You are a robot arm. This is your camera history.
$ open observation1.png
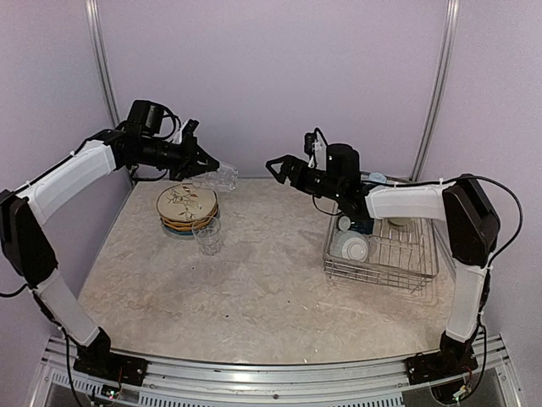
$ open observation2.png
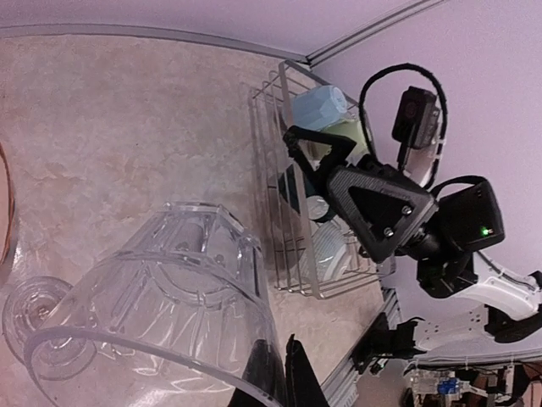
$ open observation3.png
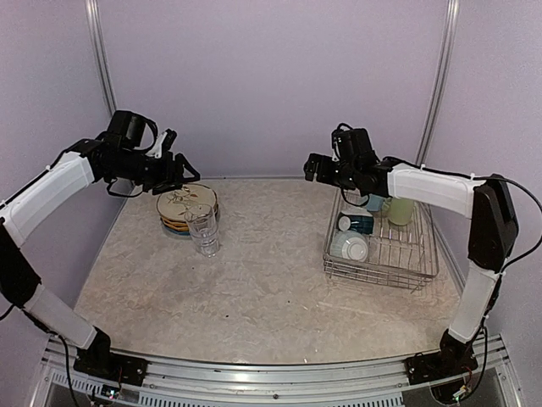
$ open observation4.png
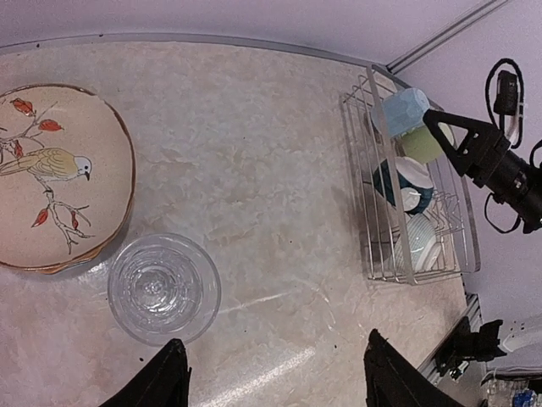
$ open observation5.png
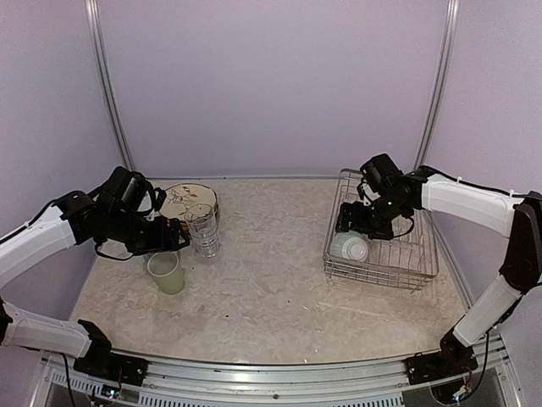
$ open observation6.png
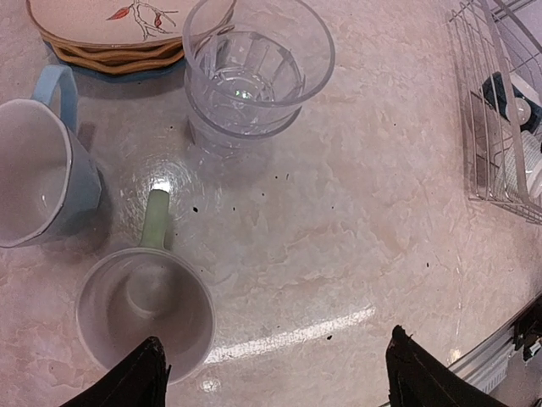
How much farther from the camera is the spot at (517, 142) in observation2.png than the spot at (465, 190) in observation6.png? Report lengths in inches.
6.2
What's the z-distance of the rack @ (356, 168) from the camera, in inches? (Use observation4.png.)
21.7
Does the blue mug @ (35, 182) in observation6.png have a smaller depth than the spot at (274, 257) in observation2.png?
yes
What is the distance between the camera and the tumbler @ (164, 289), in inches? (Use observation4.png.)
12.6
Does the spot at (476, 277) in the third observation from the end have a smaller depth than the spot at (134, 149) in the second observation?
no
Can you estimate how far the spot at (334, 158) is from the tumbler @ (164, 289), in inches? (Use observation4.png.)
14.2
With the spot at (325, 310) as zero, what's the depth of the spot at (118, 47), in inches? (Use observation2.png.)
-8.5
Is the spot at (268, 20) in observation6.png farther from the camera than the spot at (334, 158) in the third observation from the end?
no
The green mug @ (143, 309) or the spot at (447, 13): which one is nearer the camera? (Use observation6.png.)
green mug @ (143, 309)
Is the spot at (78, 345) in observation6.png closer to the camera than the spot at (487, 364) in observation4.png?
yes
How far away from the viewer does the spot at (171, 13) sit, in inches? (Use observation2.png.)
16.7
